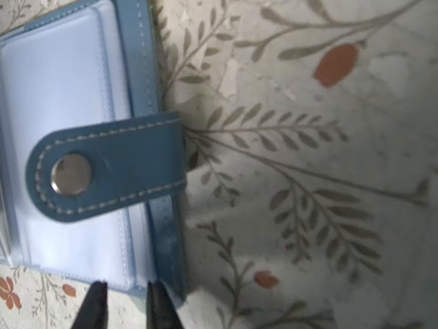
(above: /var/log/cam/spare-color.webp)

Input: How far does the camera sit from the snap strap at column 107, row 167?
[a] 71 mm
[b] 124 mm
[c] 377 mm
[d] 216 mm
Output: [a]
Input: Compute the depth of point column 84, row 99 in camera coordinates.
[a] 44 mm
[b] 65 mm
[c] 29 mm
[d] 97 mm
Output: [d]
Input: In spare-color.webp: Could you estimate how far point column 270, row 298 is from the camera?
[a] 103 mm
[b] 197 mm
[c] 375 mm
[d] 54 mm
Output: [a]
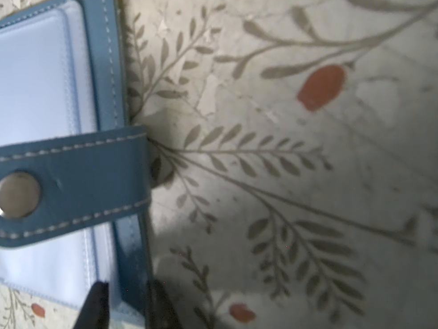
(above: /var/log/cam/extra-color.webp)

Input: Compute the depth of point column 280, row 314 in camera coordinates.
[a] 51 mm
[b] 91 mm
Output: [b]
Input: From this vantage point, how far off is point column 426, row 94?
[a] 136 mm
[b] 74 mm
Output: [b]
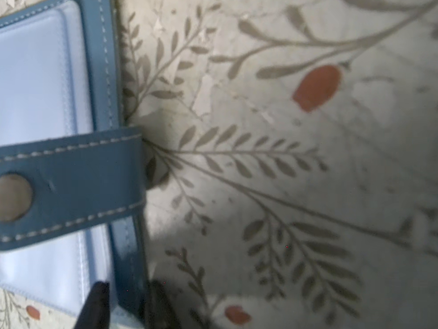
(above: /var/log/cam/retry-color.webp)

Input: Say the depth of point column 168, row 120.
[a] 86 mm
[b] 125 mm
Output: [a]
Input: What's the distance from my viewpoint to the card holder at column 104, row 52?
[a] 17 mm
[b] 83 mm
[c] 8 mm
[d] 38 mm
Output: [b]
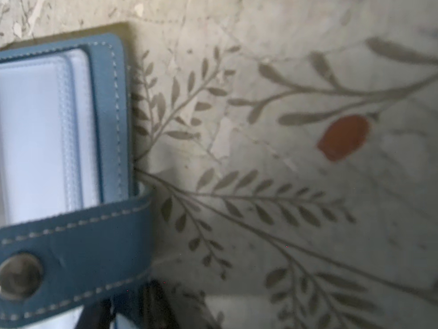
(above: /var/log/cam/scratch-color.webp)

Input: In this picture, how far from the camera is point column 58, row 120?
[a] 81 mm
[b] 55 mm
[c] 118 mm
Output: [a]
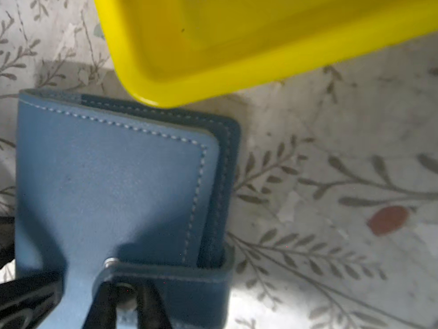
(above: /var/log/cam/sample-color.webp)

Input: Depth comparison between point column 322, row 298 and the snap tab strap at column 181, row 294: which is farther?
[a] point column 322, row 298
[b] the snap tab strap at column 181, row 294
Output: [a]
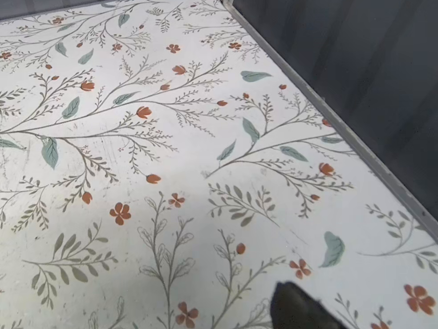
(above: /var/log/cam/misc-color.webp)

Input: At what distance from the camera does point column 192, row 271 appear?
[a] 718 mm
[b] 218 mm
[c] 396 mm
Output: [b]
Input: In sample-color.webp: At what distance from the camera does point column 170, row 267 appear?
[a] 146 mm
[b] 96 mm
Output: [b]
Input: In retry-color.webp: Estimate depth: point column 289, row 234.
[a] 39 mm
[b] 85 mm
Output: [b]
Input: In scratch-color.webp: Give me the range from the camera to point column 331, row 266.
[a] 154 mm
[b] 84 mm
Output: [b]
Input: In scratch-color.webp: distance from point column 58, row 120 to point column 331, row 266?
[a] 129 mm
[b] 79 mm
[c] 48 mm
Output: [b]
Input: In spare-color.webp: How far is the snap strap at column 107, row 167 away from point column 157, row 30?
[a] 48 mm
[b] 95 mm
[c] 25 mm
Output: [a]
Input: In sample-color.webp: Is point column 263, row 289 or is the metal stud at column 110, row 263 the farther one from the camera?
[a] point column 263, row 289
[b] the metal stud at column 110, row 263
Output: [a]
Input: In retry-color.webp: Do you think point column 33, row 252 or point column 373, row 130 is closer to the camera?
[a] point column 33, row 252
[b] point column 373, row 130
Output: [b]
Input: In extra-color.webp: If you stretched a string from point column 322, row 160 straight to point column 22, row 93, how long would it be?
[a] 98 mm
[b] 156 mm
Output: [a]
